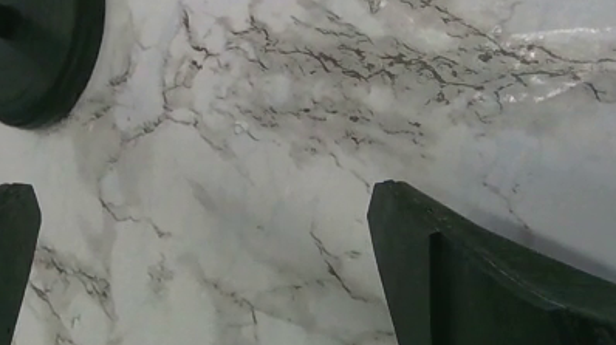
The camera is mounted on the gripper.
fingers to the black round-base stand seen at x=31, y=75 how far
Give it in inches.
7.9
